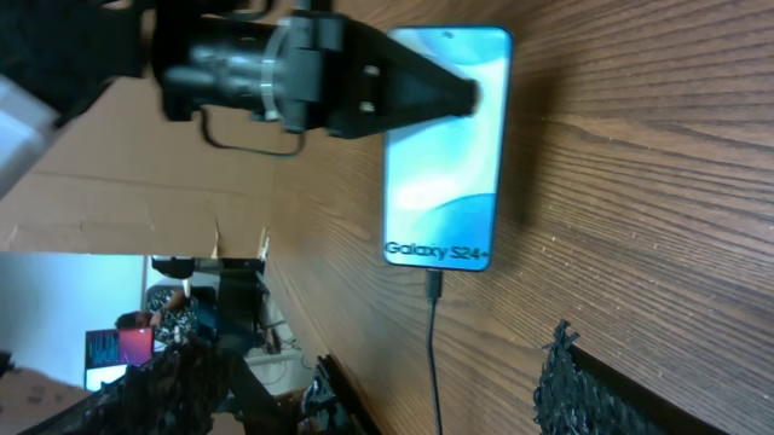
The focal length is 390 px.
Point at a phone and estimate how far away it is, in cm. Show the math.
Position in the image: (442, 151)
Edges: (438, 267), (452, 27)
Size in the image = √((452 - 438)² + (267 - 27)²) = 240 px
Physical size ≈ 14.9 cm
Distance = focal length × physical size / size in the image = 390 × 14.9 / 240 = 24.2 cm
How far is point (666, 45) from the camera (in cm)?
21.9
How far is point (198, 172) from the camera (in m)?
0.80
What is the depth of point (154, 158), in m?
0.76
